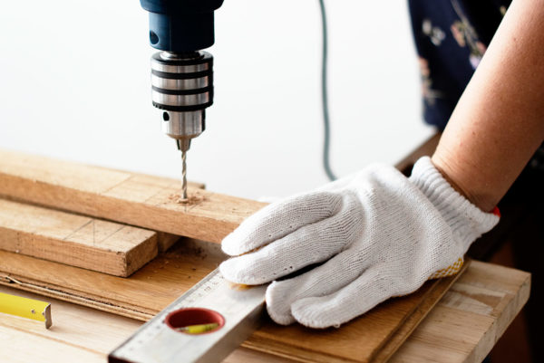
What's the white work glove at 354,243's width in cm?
Probably around 9.3 cm.
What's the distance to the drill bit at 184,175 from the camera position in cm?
It's 82.7 cm away.
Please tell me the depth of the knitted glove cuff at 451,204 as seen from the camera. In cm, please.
It's roughly 81.5 cm from the lens.
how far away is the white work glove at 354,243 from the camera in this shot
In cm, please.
The white work glove at 354,243 sits about 76.7 cm away.
